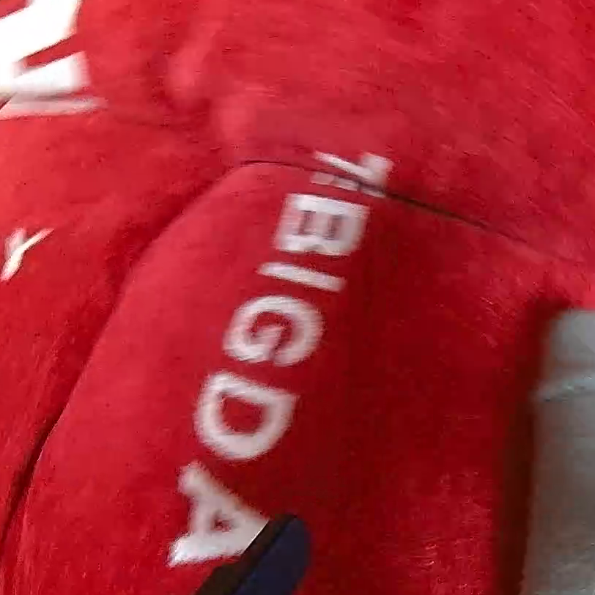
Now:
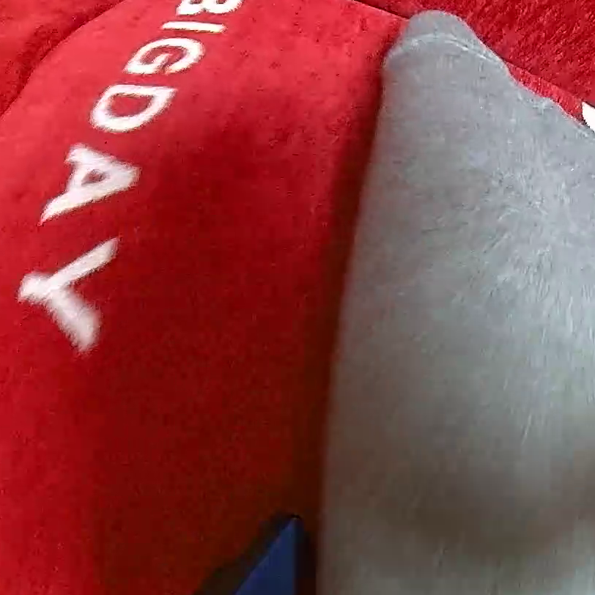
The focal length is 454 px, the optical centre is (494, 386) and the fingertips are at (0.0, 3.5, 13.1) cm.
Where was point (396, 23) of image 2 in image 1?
[547, 281]
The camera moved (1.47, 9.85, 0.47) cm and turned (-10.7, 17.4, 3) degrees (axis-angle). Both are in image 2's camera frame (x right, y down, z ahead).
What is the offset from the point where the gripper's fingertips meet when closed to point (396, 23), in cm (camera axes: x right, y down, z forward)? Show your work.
Same point in image 1: (547, 281)
Lens distortion: too large to triangulate
Depth ≈ 16.4 cm
Right of the camera ≈ -4.8 cm
Down from the camera ≈ -17.6 cm
Offset = (right, down, depth) − fingertips = (-4.8, -17.6, 16.4) − (0.0, 3.5, 13.1) = (-4.8, -21.1, 3.3) cm
Between the fingers? no
